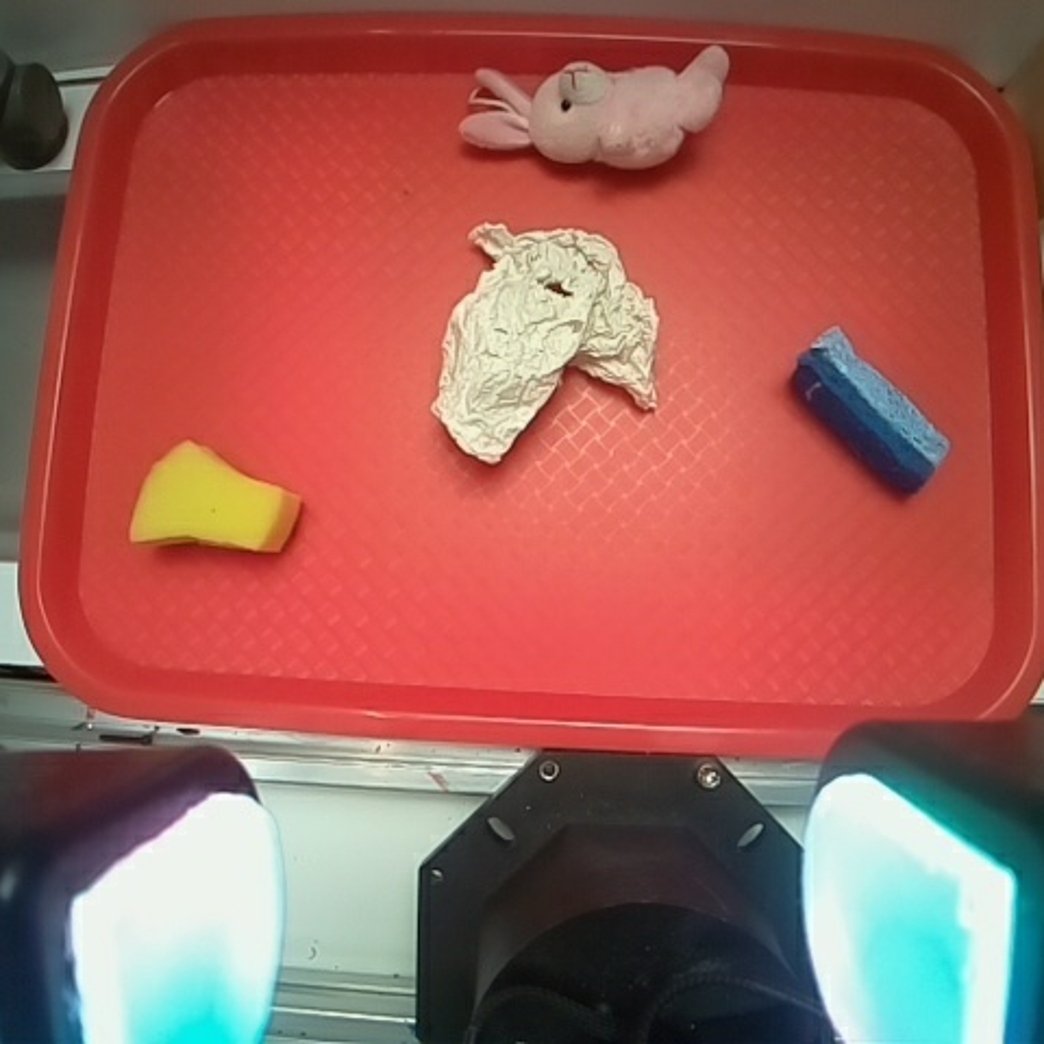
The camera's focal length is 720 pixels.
<question>In the real world, how long is the sponge @ (212, 501)?</question>
<answer>Roughly 2.6 inches</answer>
<question>Please, the length of the block @ (868, 409)?</question>
<answer>Roughly 2.9 inches</answer>
<question>How wide does the hand have to open to take the sponge @ (212, 501)?</question>
<answer>Roughly 1.4 inches</answer>
<question>Please work out how wide the block @ (868, 409) is.</question>
<answer>Roughly 1.2 inches</answer>
<question>What's the spatial distance between the plush rabbit @ (597, 112) and the block @ (868, 409)?</question>
<answer>Roughly 6.6 inches</answer>
<question>Could you estimate how far the paper wad @ (542, 338) is from the camera?</question>
<answer>Roughly 11.5 inches</answer>
